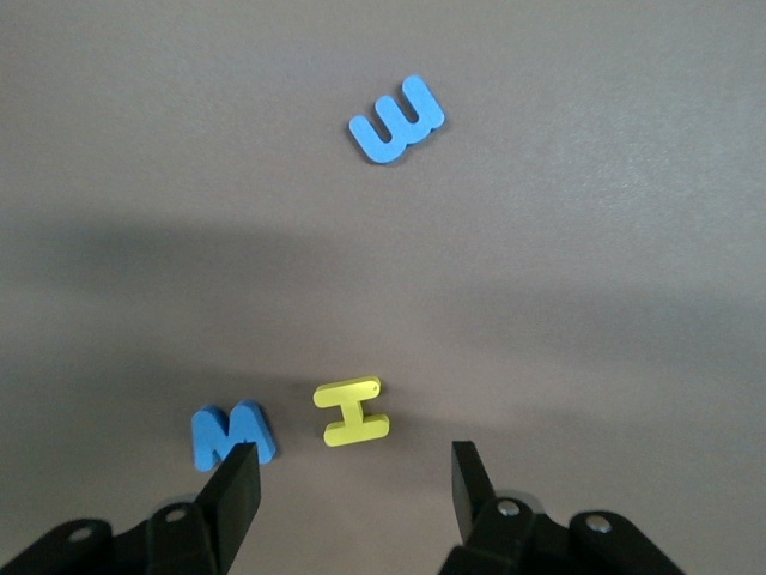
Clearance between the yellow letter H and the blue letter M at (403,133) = 9.6 centimetres
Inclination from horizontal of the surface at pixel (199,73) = 0°
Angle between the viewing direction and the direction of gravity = 10°
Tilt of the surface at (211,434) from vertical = 88°
